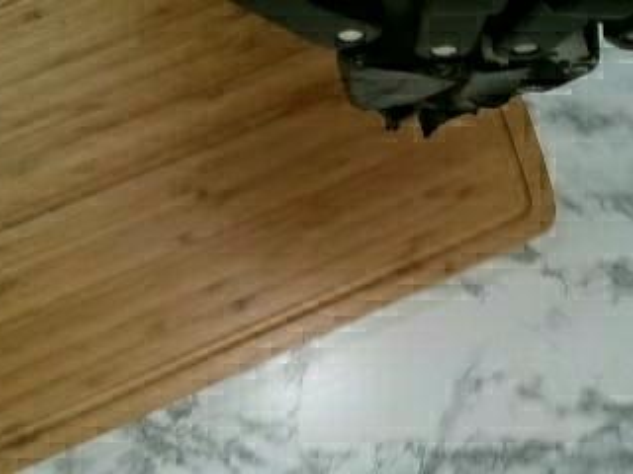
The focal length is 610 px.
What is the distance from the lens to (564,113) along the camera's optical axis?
42.1cm

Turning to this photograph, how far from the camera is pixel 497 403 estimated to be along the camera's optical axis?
0.390m

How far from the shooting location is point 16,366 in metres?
0.365

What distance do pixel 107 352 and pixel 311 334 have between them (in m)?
0.124

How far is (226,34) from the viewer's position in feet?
1.322

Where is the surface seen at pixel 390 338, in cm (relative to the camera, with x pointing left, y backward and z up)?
(-4.7, -39.0, -6.5)

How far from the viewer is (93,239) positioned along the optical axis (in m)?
0.377

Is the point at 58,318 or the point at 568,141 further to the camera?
the point at 568,141

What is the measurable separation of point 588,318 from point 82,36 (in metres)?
0.378

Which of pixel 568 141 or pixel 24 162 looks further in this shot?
pixel 568 141

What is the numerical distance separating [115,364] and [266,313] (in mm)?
96

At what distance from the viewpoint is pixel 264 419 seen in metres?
0.380

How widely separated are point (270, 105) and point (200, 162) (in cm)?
5.9

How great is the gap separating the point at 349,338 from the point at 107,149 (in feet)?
0.641

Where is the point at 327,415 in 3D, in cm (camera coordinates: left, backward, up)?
(-0.7, -38.2, -11.2)

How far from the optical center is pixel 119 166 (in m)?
0.384

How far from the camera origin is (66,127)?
15.24 inches

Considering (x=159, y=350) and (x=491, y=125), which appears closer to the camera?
(x=159, y=350)

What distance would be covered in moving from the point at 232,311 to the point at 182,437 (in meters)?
0.083

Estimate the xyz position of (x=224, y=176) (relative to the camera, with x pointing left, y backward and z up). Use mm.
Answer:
(59, -387, 38)

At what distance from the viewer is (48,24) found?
0.398 meters
